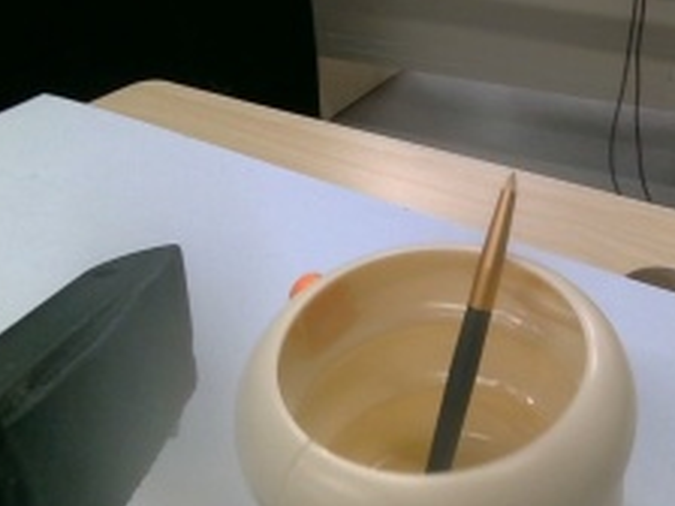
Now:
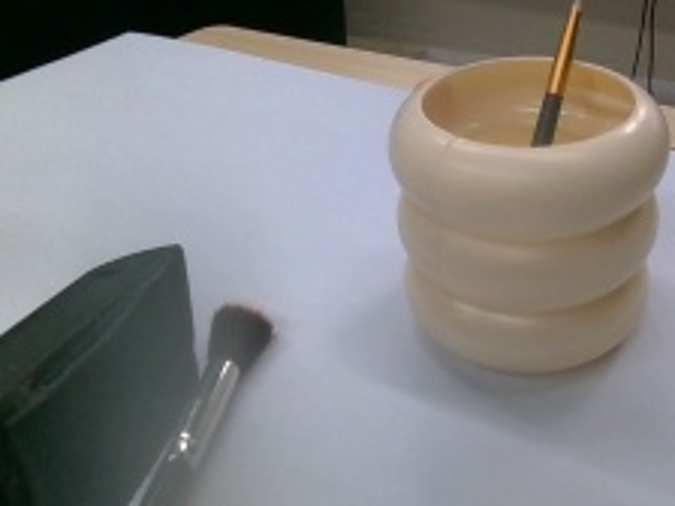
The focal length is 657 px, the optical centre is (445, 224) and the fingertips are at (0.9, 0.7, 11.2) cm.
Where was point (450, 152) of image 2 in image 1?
[300, 465]
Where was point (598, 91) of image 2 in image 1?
[540, 291]
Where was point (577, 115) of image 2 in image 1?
[513, 321]
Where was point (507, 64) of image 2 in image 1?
[424, 255]
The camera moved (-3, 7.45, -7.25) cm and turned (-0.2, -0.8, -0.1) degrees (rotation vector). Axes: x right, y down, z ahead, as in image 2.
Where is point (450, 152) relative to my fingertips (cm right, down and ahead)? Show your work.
In image 1: (300, 465)
Lens distortion: small
Corrected for the turn = (300, 465) rotated by (0.2, 0.8, 0.1) degrees = (309, 461)
Parallax in y = 461 - 152 = 309 px
Pixels from centre = 461 - 224 = 237 px
Depth = (focal length × move down - pixels from centre × move ahead) / parallax = (657 × 7.45 - 237 × (-7.25)) / 309 = (4894.65 - (-1718.25)) / 309 = 6612.9 / 309 = 21.4 cm
Right of the camera = (x - centre x) × depth / focal length = (450 - 445) × 21.4 / 657 = 0.2 cm
Down from the camera = (y - centre y) × depth / focal length = (152 - 224) × 21.4 / 657 = -2.3 cm
From the fingertips = (right, down, depth) - fingertips = (0.2, -2.3, 21.4) - (0.9, 0.7, 11.2) = (-0.7, -3.0, 10.2) cm
Is that point where the fingertips would close? no
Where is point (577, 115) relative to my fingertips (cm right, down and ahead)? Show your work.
In image 1: (513, 321)
Lens distortion: small
Corrected for the turn = (513, 321) rotated by (0.2, 0.8, 0.1) degrees = (522, 319)
Parallax in y = 319 - 115 = 204 px
Pixels from centre = 319 - 224 = 95 px
Depth = (focal length × move down - pixels from centre × move ahead) / parallax = (657 × 7.45 - 95 × (-7.25)) / 204 = (4894.65 - (-688.75)) / 204 = 5583.4 / 204 = 27.4 cm
Right of the camera = (x - centre x) × depth / focal length = (577 - 445) × 27.4 / 657 = 5.5 cm
Down from the camera = (y - centre y) × depth / focal length = (115 - 224) × 27.4 / 657 = -4.5 cm
From the fingertips = (right, down, depth) - fingertips = (5.5, -4.5, 27.4) - (0.9, 0.7, 11.2) = (4.6, -5.2, 16.2) cm
Is that point where the fingertips would close? no
